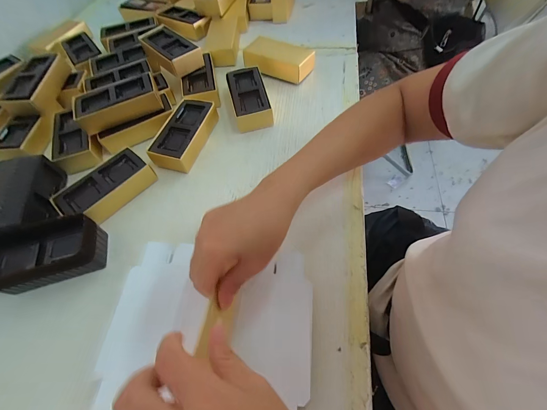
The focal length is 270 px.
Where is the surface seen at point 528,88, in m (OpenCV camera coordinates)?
(0.188, -0.086, 0.196)

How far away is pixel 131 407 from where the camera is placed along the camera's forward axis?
0.425 feet

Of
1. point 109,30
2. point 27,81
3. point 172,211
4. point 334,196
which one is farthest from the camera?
point 109,30

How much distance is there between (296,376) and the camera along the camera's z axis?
22.4 cm

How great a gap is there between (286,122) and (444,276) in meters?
0.29

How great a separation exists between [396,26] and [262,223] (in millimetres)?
824

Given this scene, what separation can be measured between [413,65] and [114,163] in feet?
2.50

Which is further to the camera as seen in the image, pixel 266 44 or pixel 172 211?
pixel 266 44

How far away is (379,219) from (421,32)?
1.808ft

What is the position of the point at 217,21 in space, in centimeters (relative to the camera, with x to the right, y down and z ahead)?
(-11.2, -36.7, 53.2)

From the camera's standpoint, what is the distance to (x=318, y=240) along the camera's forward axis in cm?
31.1

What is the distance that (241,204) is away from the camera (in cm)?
23.4

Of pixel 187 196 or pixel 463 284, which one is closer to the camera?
pixel 463 284

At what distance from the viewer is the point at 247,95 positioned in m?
0.41

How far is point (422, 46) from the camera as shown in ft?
2.33

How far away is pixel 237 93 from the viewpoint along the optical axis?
408mm

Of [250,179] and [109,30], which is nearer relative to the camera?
[250,179]

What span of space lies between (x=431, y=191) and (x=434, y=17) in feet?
2.30

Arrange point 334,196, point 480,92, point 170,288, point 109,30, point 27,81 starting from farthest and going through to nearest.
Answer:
point 109,30
point 27,81
point 334,196
point 170,288
point 480,92

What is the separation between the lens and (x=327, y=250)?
304 millimetres

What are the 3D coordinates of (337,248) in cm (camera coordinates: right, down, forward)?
(7.3, 4.9, 30.4)

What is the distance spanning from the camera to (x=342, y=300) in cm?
27.5

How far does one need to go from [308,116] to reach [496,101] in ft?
0.81
